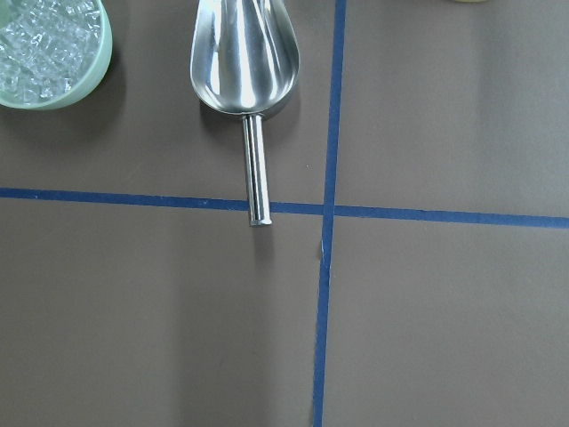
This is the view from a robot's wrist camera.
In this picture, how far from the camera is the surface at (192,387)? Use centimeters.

39.1 centimeters

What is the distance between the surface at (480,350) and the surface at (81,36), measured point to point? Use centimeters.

46.2 centimeters

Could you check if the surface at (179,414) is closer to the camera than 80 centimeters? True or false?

True

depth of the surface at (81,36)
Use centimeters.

36.9 centimeters

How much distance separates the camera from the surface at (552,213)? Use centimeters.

37.8 centimeters

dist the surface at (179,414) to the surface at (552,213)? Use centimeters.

39.6 centimeters

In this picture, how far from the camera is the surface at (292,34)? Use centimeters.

36.0 centimeters

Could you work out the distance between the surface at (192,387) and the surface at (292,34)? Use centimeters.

33.7 centimeters

